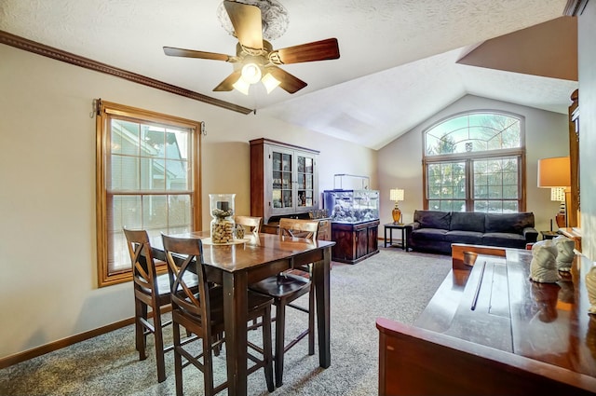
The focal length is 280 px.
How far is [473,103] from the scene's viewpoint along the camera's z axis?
6262mm

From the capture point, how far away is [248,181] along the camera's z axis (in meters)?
3.97

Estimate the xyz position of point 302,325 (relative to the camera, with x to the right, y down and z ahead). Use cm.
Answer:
(4, 123, 268)

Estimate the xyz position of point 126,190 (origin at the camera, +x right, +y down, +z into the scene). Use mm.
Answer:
(-1696, -74, 2744)

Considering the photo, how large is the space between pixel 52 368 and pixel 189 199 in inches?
71.4

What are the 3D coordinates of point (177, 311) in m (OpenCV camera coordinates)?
(-0.77, 0.72, 1.77)

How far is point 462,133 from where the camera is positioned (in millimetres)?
6516

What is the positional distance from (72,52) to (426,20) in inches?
111

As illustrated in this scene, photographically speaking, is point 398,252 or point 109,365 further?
point 398,252

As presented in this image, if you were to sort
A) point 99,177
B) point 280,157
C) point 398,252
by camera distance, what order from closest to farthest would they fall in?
point 99,177, point 280,157, point 398,252

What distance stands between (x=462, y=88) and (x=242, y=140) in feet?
16.0

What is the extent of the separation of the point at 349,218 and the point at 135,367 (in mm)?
3973

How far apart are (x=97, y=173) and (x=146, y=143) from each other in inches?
23.1

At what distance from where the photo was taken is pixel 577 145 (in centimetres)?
245

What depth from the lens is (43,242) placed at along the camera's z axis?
88.2 inches

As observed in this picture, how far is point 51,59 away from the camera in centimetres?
227

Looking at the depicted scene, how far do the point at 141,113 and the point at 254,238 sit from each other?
174cm

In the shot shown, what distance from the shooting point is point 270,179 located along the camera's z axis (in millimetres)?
3916

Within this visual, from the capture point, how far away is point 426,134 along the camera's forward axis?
693 centimetres

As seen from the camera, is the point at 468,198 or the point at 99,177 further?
the point at 468,198

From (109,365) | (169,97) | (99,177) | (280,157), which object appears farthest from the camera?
(280,157)

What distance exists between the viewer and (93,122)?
2.49 meters

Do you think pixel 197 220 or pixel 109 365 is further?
pixel 197 220
